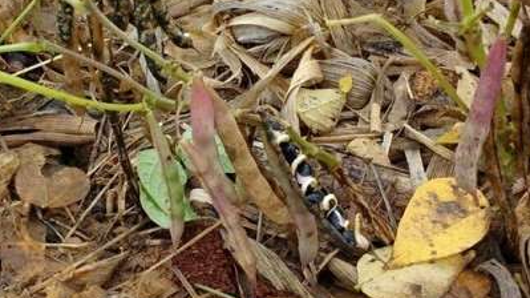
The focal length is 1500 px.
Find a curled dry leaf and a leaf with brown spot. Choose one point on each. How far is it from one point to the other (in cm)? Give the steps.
Curled dry leaf: at (407, 280), depth ≈ 78.9 cm
Leaf with brown spot: at (440, 222), depth ≈ 79.5 cm
Gap across the image ≈ 3.5 cm
Depth gap = 79.5 - 78.9 = 0.6 cm
Total distance = √(gap across the image² + depth gap²) = √(3.5² + 0.6²) = 3.6 cm
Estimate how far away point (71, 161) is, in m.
0.932
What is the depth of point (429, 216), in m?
0.801
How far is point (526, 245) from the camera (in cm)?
79.2
